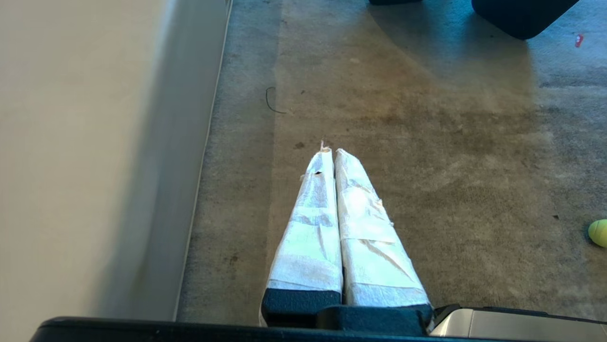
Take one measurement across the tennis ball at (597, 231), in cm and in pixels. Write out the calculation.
Physical size ≈ 5.6 cm
Endpoints: (597, 220), (597, 244)
Apparent size = 244 - 220 = 24 px
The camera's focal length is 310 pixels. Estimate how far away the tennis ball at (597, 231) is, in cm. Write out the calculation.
Distance from the camera = focal length × physical size / apparent size = 310 × 5.6 / 24 = 72.3 cm
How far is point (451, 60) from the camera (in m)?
0.975
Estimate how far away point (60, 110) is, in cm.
32.6
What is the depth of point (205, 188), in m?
0.762
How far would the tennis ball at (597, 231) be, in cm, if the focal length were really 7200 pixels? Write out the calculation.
Distance from the camera = focal length × physical size / apparent size = 7200 × 5.6 / 24 = 1680.0 cm
